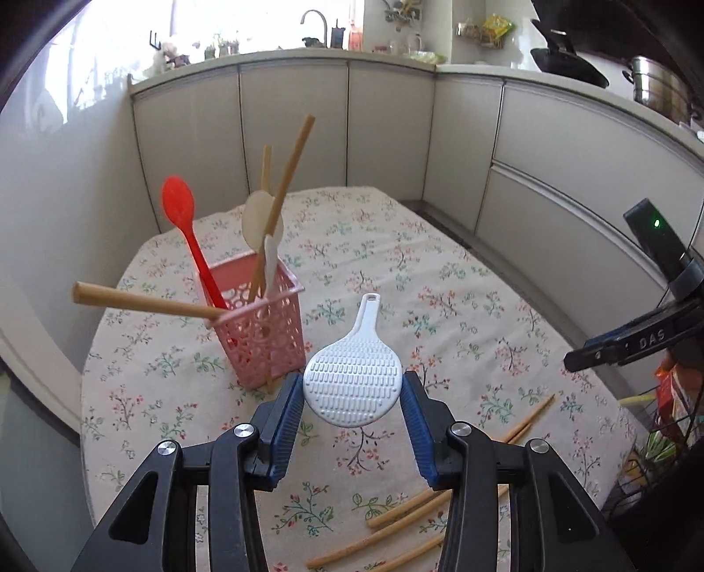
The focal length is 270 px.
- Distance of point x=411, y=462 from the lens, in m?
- 0.200 metres.
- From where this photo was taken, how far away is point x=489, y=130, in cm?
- 73.3 centimetres.
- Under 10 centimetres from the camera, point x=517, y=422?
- No.
